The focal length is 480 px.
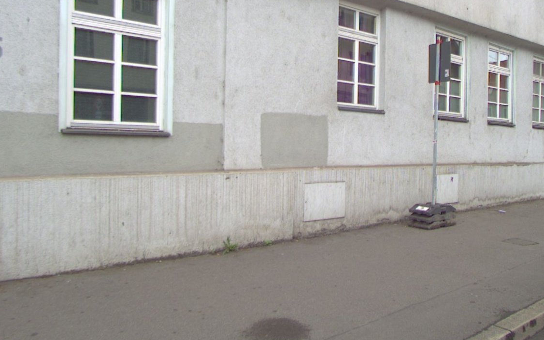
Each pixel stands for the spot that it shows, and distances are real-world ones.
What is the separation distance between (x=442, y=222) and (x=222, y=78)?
421 cm

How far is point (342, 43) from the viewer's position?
304 inches

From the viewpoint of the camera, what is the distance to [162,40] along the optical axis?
5.64 metres

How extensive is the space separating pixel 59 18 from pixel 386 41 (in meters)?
5.02

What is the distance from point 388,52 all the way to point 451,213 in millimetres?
3184

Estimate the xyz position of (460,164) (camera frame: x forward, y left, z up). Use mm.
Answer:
(9099, -3654, 102)

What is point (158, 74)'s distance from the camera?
5655 millimetres

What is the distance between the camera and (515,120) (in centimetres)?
1061

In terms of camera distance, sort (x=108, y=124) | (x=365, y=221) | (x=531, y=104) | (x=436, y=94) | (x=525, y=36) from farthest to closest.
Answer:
(x=531, y=104) > (x=525, y=36) > (x=436, y=94) > (x=365, y=221) > (x=108, y=124)

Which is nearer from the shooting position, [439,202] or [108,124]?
[108,124]

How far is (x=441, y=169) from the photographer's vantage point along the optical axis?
28.5 feet

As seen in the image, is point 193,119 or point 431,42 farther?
point 431,42

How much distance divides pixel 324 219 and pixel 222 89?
2.36 metres

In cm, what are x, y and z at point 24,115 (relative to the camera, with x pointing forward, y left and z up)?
(477, 238, 51)

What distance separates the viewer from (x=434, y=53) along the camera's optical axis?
306 inches

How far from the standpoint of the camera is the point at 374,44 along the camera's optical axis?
312 inches

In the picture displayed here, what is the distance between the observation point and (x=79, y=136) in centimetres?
509

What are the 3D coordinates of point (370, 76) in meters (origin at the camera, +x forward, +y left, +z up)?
(8.12, -1.70, 1.55)

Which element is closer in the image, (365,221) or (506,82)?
(365,221)

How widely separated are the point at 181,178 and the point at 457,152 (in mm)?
5890

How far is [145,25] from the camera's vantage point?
216 inches

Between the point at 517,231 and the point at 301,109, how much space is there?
12.7ft

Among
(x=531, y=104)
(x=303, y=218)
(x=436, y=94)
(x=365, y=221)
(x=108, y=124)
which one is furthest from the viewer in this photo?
(x=531, y=104)
